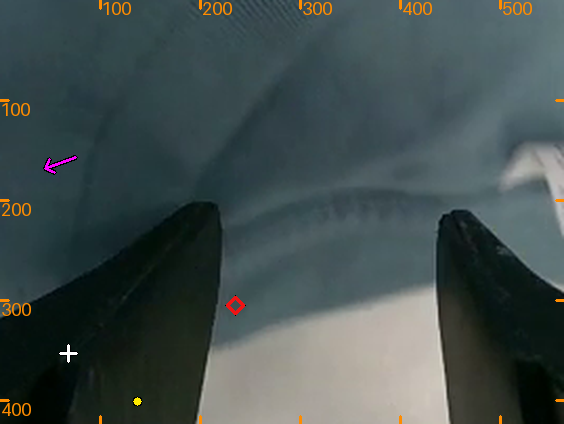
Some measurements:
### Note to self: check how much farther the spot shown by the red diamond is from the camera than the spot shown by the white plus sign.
Around 8.5 cm

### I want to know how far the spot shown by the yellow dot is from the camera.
Around 10.1 cm

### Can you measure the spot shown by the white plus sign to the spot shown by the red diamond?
Around 8.6 cm

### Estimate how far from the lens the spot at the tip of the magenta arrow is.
Around 14.5 cm

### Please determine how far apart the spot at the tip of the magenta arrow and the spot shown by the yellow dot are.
Around 5.8 cm

